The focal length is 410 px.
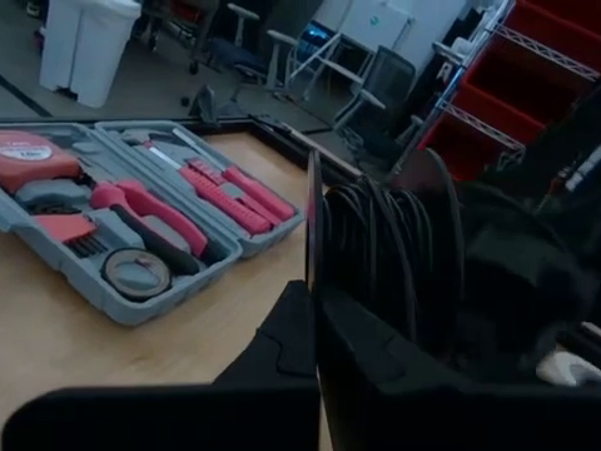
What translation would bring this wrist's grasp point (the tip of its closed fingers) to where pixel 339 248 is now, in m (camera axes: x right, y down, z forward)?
(0.008, -0.013, 0.011)

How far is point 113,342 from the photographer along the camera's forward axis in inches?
9.06

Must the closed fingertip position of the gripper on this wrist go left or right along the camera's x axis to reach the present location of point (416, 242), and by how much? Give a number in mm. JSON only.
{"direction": "right", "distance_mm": 31}

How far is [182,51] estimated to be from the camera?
4264mm

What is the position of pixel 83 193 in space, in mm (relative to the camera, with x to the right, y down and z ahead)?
(-165, -24, 298)

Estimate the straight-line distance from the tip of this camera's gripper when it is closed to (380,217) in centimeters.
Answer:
3.3

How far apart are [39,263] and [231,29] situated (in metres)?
3.563

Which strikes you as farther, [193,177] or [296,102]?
[296,102]

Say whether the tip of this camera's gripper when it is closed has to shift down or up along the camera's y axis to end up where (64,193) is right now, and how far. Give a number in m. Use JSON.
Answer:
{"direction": "up", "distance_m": 0.043}

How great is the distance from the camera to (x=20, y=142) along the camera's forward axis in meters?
0.295

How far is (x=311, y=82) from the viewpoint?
5039 mm

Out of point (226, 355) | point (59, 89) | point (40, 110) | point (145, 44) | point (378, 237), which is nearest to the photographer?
point (378, 237)

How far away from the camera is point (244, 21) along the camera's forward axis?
3.228m

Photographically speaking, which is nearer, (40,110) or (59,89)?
(40,110)

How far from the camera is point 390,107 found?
3.379 metres

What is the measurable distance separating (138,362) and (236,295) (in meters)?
0.106

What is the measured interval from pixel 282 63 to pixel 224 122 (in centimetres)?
254.8

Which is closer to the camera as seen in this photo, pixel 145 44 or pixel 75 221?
pixel 75 221

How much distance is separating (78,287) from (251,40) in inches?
134.16

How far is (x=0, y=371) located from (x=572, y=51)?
190.4cm

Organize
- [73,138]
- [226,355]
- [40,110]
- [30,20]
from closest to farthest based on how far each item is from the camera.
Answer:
[226,355] → [73,138] → [40,110] → [30,20]

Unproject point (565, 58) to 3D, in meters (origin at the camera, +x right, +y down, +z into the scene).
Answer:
(0.976, -0.617, 1.544)

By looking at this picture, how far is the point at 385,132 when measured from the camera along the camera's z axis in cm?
326.3

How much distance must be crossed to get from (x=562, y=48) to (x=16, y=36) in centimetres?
325.6

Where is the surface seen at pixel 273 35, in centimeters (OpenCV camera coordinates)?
(-19.2, -132.4, 282.5)

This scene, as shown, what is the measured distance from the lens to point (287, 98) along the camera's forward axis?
14.839 ft

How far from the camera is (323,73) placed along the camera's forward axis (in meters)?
4.995
